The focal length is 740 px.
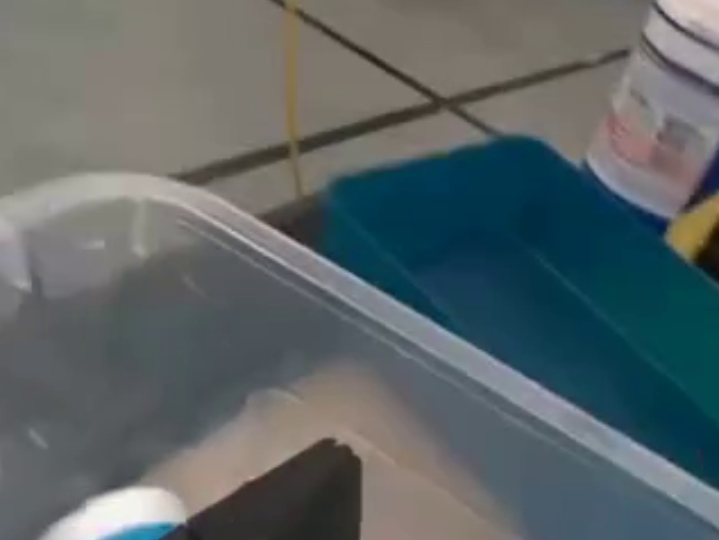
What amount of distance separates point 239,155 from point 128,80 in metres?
0.460

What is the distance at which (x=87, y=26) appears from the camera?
2.572 m

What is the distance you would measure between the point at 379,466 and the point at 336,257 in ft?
0.336

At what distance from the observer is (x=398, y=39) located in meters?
3.128

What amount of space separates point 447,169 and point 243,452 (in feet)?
0.647

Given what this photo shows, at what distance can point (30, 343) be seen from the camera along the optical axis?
22.8 centimetres

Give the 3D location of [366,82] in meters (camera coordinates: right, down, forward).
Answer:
(0.039, -0.674, 2.747)

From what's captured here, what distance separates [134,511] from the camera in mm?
233

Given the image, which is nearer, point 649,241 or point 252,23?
point 649,241

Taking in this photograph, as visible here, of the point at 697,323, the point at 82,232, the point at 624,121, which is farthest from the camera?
the point at 624,121

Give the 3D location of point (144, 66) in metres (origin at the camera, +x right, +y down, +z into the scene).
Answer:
(-0.640, -0.617, 2.444)

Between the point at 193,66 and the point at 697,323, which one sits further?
the point at 193,66

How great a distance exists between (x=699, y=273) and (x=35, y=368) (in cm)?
34.6

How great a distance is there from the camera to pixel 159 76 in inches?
95.59

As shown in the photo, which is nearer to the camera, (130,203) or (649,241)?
(130,203)

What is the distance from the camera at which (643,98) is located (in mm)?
449

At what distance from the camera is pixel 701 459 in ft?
1.275

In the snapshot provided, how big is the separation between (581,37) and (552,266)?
3.635 meters

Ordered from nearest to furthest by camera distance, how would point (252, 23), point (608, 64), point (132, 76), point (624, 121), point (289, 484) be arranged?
point (289, 484) → point (624, 121) → point (132, 76) → point (252, 23) → point (608, 64)

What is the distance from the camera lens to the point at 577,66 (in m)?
3.400

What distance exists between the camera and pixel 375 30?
3153mm

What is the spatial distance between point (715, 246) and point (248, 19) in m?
2.605

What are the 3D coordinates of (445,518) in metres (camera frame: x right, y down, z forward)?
(0.040, 0.115, 0.331)
